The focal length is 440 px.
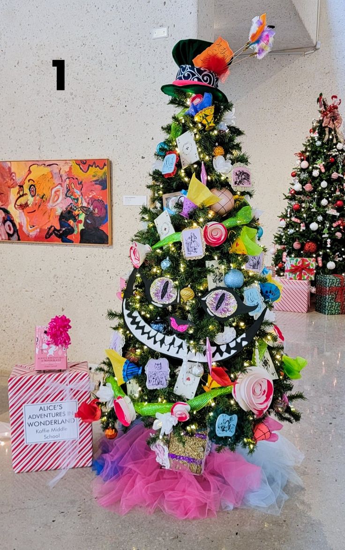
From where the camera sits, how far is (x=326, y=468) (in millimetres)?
2332

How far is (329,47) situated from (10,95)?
6551 millimetres

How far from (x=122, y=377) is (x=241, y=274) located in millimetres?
748

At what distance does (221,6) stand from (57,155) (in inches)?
161

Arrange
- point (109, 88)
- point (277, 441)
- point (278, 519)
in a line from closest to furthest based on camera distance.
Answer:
point (278, 519) → point (277, 441) → point (109, 88)

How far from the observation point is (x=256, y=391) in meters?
1.87

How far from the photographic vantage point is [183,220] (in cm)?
203

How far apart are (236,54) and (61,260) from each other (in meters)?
1.93

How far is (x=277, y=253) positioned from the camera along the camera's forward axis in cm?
653

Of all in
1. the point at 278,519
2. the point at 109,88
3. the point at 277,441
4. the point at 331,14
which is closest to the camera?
the point at 278,519

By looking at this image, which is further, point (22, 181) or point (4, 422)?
point (22, 181)

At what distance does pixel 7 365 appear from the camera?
11.9ft

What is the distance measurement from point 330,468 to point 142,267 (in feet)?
4.77

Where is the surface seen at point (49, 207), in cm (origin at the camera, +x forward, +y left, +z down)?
(332, 92, -51)

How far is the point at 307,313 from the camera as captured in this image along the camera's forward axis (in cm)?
614

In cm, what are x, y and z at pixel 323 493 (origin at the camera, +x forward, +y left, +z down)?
(212, -72, 105)

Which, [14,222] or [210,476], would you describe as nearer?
[210,476]

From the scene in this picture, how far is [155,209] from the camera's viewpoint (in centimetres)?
219

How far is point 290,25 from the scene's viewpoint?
269 inches

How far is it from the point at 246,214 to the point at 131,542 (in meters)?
1.47

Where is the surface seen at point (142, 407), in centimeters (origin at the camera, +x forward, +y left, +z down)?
(205, 14, 62)

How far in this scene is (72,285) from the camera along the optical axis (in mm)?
3408

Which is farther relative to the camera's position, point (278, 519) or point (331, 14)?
point (331, 14)
